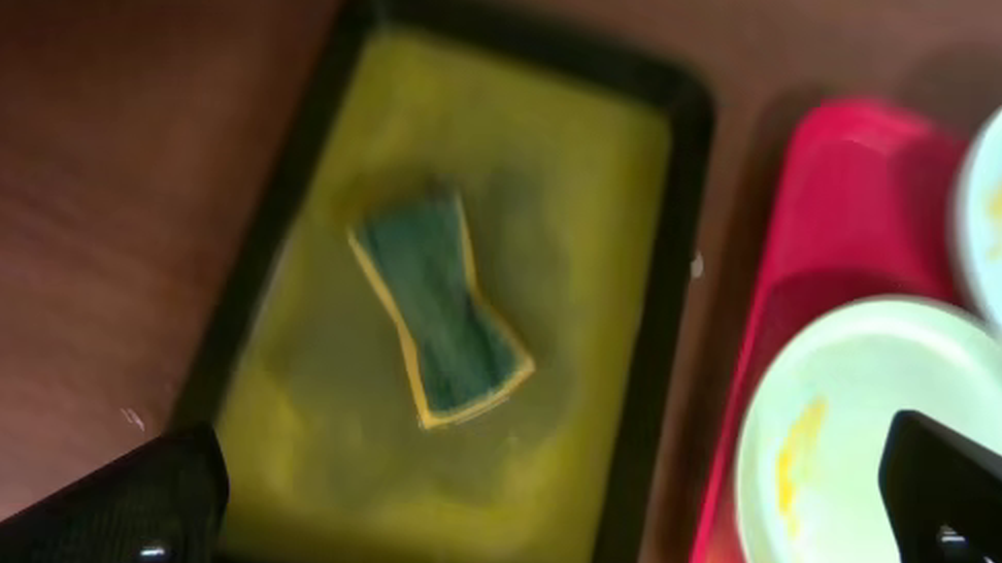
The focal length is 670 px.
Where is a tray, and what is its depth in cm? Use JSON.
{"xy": [421, 36], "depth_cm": 35.5}
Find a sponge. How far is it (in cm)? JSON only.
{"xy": [466, 357], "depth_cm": 28.4}
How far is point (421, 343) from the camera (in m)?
0.284
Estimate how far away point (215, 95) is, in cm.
32.6
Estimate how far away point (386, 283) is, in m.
0.291
